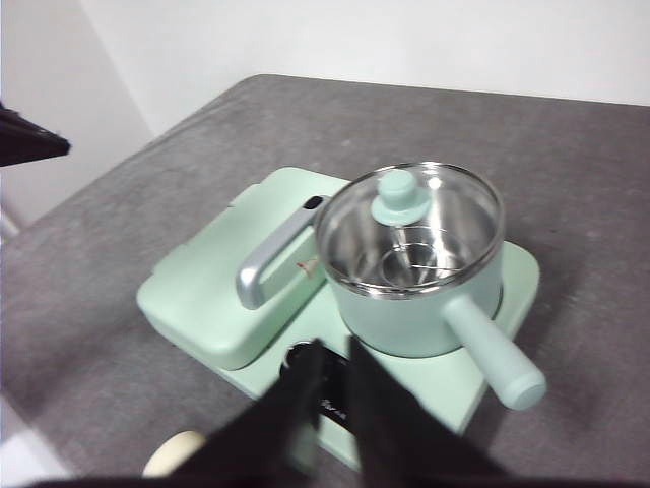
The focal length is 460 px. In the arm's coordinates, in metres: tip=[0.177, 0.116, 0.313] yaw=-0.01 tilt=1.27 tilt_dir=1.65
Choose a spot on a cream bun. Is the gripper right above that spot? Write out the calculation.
Cream bun: at (175, 452)
Where the gripper would land: below the image
Error right in the image ≈ -0.207 m
Error up in the image ≈ 0.116 m
Image right, in the arm's axes = (cos(yaw), sin(yaw)) = (cos(-0.01), sin(-0.01)) = (1.000, -0.010)
Image up, in the arm's axes = (-sin(yaw), cos(yaw)) = (0.010, 1.000)
Move = error right × image right + error up × image up = -0.207 × (1.000, -0.010) + 0.116 × (0.010, 1.000) = (-0.206, 0.118) m
Target = tip + move = (0.177, 0.116) + (-0.206, 0.118) = (-0.029, 0.234) m
Length of the move = √((-0.206)² + 0.118²) = 0.237 m
Lined up (within 0.02 m)? 0.237 ≥ 0.02, so no
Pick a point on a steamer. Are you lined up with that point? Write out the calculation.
Steamer: at (410, 276)
Where the gripper would land: below the image
Error right in the image ≈ 0.019 m
Error up in the image ≈ 0.209 m
Image right, in the arm's axes = (cos(yaw), sin(yaw)) = (cos(-0.01), sin(-0.01)) = (1.000, -0.010)
Image up, in the arm's axes = (-sin(yaw), cos(yaw)) = (0.010, 1.000)
Move = error right × image right + error up × image up = 0.019 × (1.000, -0.010) + 0.209 × (0.010, 1.000) = (0.021, 0.209) m
Target = tip + move = (0.177, 0.116) + (0.021, 0.209) = (0.198, 0.325) m
Length of the move = √(0.021² + 0.209²) = 0.210 m
Lined up (within 0.02 m)? 0.210 ≥ 0.02, so no
